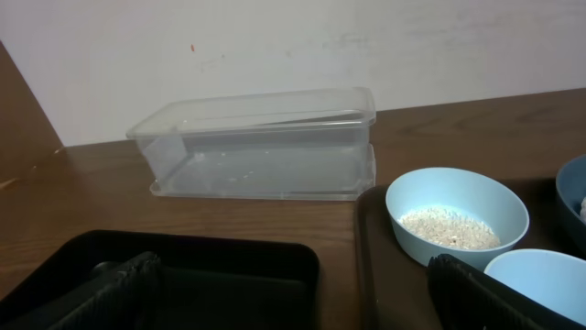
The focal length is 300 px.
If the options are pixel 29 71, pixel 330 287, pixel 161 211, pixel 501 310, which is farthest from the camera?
pixel 29 71

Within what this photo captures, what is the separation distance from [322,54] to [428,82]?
0.213m

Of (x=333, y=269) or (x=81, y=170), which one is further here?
(x=81, y=170)

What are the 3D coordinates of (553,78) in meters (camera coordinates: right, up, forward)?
(0.495, 0.167, 0.564)

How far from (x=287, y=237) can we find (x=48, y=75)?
0.591 metres

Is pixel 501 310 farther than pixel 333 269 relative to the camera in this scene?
No

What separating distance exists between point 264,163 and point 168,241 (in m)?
0.213

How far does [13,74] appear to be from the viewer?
56.3 centimetres

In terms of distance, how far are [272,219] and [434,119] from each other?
1.190ft

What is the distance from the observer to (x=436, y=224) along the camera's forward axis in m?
0.298

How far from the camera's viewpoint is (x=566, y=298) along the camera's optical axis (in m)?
0.179

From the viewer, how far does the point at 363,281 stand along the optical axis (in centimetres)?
27.3

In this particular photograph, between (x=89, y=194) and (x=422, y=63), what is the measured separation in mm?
623

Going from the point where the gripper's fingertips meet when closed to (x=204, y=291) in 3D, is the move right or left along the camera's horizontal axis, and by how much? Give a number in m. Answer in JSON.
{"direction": "left", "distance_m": 0.087}

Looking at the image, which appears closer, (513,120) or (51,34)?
(513,120)

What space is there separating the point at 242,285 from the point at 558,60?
67.5cm

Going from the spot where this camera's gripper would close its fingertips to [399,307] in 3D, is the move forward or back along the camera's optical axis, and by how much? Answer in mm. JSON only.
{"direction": "forward", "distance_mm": 151}

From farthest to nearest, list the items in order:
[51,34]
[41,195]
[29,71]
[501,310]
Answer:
[29,71], [51,34], [41,195], [501,310]

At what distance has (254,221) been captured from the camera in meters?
0.367

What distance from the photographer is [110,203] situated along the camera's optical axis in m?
0.446

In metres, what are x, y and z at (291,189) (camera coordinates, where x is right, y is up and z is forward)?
(-0.005, -0.032, 0.403)

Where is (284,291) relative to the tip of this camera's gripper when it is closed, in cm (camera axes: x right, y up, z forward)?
(-0.9, -8.3, 17.9)

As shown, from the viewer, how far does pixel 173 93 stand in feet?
1.941

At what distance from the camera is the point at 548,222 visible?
30.1cm

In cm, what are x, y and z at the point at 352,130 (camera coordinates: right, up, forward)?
(6.6, 4.0, 33.8)

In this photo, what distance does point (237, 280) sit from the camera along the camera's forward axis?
0.292m

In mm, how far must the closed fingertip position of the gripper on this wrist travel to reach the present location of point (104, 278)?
52
